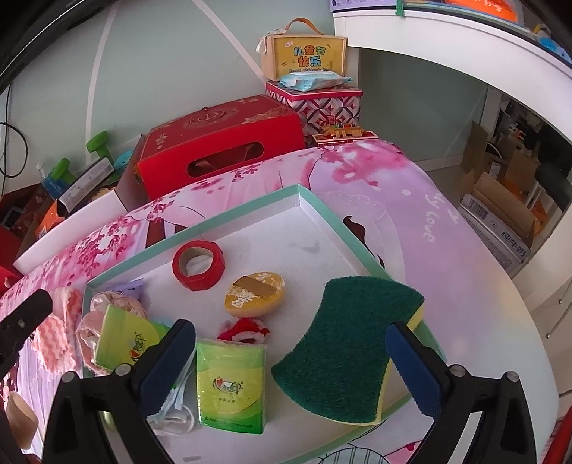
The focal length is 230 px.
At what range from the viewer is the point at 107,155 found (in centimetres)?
48.4

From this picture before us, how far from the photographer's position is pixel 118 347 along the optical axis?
0.112 metres

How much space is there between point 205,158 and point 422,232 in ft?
1.264

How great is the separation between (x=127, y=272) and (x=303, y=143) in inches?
15.79

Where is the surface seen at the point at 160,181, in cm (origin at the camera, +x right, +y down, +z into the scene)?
(-24.1, -10.3, 39.0)

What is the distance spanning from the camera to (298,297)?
196mm

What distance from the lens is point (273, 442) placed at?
11.3cm

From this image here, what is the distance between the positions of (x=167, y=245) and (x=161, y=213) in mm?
101

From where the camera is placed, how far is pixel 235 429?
105 millimetres

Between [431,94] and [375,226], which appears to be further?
[431,94]

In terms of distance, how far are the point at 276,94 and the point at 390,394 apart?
621mm

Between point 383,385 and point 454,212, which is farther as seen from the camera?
point 454,212

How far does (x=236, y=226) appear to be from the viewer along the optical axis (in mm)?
256

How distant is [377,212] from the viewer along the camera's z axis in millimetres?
256

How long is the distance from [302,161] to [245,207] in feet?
0.472

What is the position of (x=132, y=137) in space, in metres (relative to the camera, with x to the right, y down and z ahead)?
(-0.442, -0.289, 0.520)

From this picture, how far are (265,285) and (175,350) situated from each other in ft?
0.353

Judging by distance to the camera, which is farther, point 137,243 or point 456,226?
point 137,243

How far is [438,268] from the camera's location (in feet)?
0.649

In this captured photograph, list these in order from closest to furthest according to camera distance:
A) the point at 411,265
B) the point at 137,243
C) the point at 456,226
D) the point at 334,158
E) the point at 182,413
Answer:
1. the point at 182,413
2. the point at 411,265
3. the point at 456,226
4. the point at 137,243
5. the point at 334,158

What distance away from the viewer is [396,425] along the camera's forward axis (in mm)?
109

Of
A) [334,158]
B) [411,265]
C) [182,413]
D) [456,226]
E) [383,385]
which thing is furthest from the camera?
[334,158]

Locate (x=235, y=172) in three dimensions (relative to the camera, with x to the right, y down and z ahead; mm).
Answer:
(-81, -96, 355)
